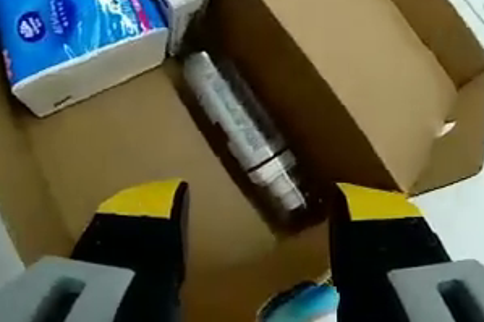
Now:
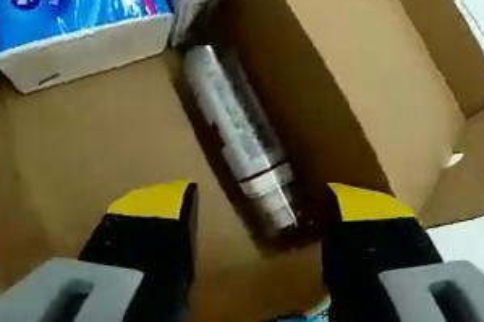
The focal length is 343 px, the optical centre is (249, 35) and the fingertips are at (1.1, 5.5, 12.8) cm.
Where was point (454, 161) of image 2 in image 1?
[445, 130]
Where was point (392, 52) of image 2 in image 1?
[376, 35]
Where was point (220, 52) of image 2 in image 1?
[215, 56]
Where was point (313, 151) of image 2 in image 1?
[310, 136]
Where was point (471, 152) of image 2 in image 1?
[462, 120]
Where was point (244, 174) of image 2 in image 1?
[251, 164]
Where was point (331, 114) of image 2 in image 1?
[320, 101]
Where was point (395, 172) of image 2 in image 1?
[386, 148]
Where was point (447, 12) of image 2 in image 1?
out of view
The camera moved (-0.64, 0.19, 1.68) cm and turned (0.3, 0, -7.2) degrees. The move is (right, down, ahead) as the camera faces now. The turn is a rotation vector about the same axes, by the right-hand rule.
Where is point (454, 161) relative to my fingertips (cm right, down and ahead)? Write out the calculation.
In image 1: (445, 130)
Lens distortion: too large to triangulate
Estimated depth ≈ 16.6 cm
Right of the camera ≈ 12.1 cm
Down from the camera ≈ 7.4 cm
Offset = (right, down, depth) − fingertips = (12.1, 7.4, 16.6) − (1.1, 5.5, 12.8) = (11.0, 1.9, 3.8) cm
Would closing now pinch that exact spot? no
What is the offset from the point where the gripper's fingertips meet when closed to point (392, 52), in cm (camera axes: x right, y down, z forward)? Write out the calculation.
In image 1: (376, 35)
Lens distortion: too large to triangulate
Estimated depth ≈ 20.0 cm
Right of the camera ≈ 8.9 cm
Down from the camera ≈ 1.1 cm
Offset = (right, down, depth) − fingertips = (8.9, 1.1, 20.0) − (1.1, 5.5, 12.8) = (7.8, -4.4, 7.2) cm
Would closing now pinch that exact spot? no
